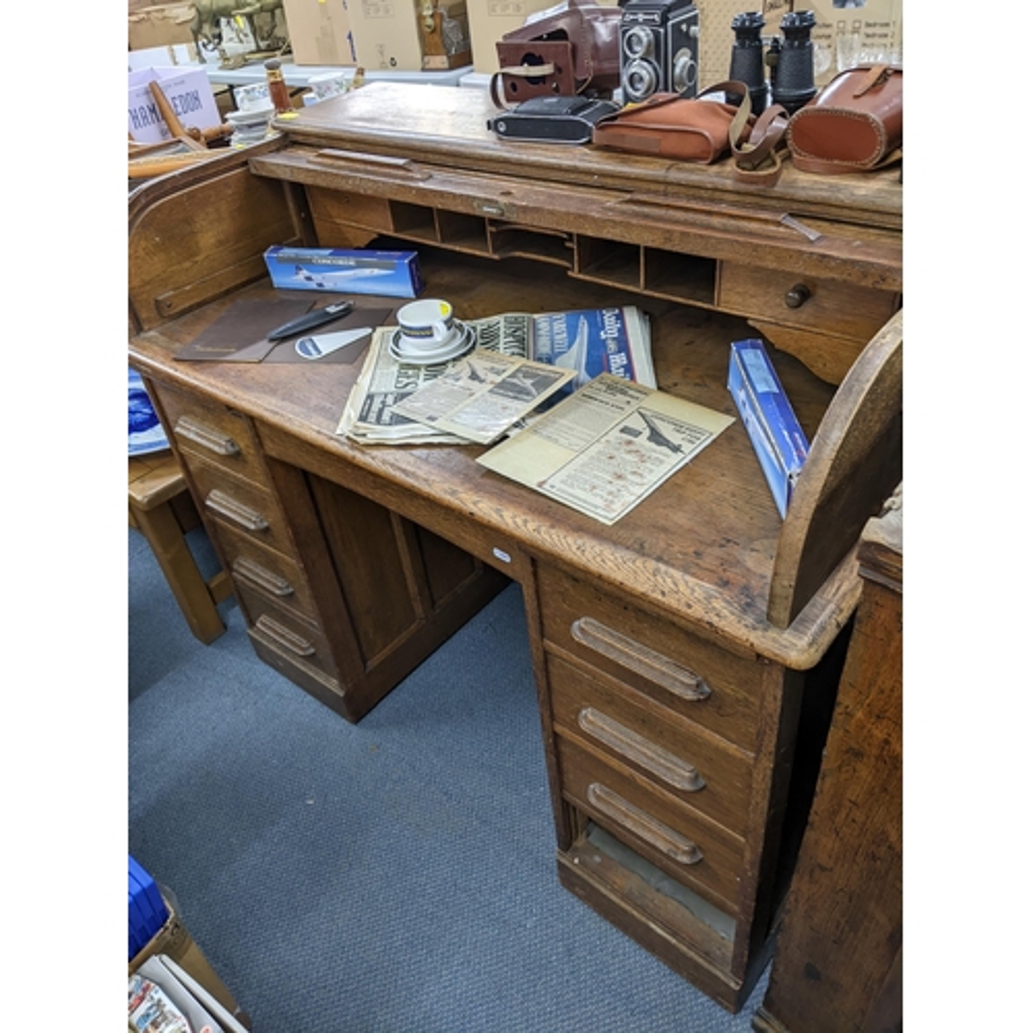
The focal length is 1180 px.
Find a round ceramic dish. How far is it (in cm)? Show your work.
Position in the image: (432, 354)
Endpoints: (391, 354), (472, 341)
Size in pixels = sqrt((472 - 391)^2 + (354 - 341)^2) = 82 px
Physical size ≈ 12.8 cm
Distance = focal length * physical size / size in pixels = 1180 * 12.8 / 82 = 184.2 cm
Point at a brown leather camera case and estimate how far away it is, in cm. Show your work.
Position in the image: (852, 122)
Endpoints: (796, 166), (901, 81)
Size in pixels = sqrt((901 - 796)^2 + (166 - 81)^2) = 135 px
Physical size ≈ 17.8 cm
Distance = focal length * physical size / size in pixels = 1180 * 17.8 / 135 = 155.6 cm
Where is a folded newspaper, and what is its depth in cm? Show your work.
Position in the image: (511, 339)
Endpoints: (346, 405), (647, 327)
Size in pixels = sqrt((647 - 346)^2 + (405 - 327)^2) = 311 px
Physical size ≈ 48.8 cm
Distance = focal length * physical size / size in pixels = 1180 * 48.8 / 311 = 185.2 cm
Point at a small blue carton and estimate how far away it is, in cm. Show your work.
Position in the image: (767, 418)
Endpoints: (742, 341), (784, 517)
Size in pixels = sqrt((784 - 742)^2 + (517 - 341)^2) = 181 px
Physical size ≈ 24.0 cm
Distance = focal length * physical size / size in pixels = 1180 * 24.0 / 181 = 156.5 cm
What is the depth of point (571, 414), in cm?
167.7
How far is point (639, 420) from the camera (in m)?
1.661
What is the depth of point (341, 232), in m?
2.172
